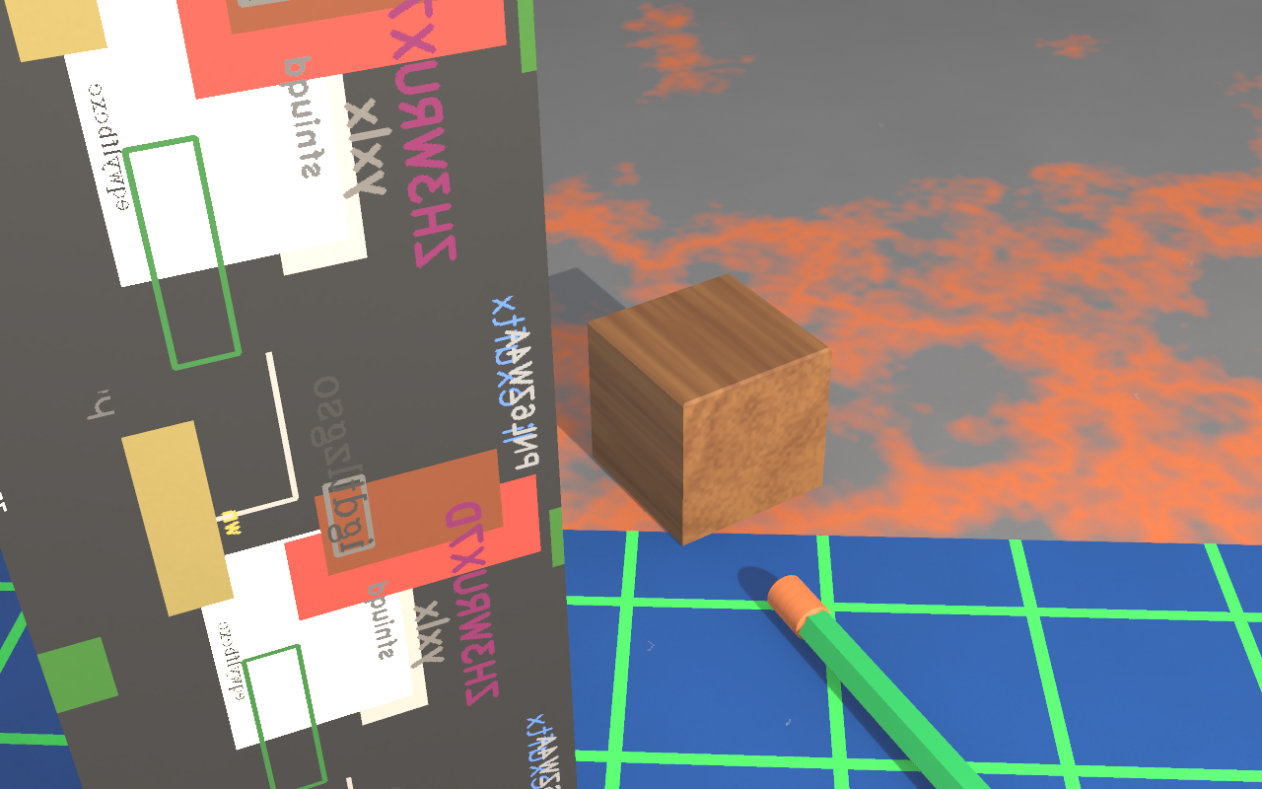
Find the distance between the block at (708, 405) and the camera. Measure in millimeters.
Answer: 323mm
quick check: the spot at pixel (422, 574) or the spot at pixel (829, 781) closer to cam?
Answer: the spot at pixel (422, 574)
Find the distance between the spot at pixel (509, 251) and the camera. Measure in millimeters.
Answer: 181mm
